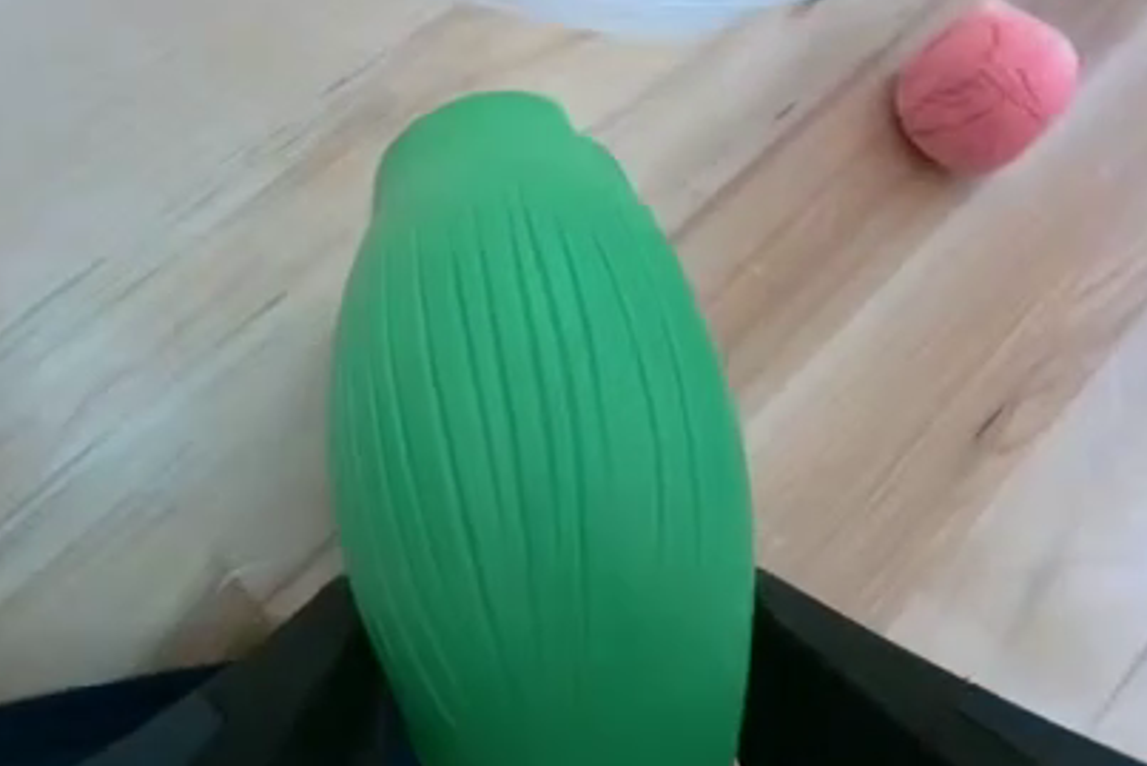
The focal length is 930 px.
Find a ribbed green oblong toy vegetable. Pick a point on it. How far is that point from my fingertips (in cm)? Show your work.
Where the fingertips would meet: pixel (550, 615), depth ≈ 11.0 cm
Ribbed green oblong toy vegetable: pixel (533, 431), depth ≈ 7.8 cm
Forward = object depth - fingertip depth = 7.8 - 11.0 = -3.2 cm
Right of the fingertips ≈ -0.4 cm
Down from the fingertips ≈ -2.1 cm
Straight-line distance = √(forward² + right² + down²) = √((-3.2)² + (-0.4)² + (-2.1)²) = 3.8 cm
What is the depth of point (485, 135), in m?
0.093
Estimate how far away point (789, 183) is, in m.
0.171
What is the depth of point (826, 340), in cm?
16.8
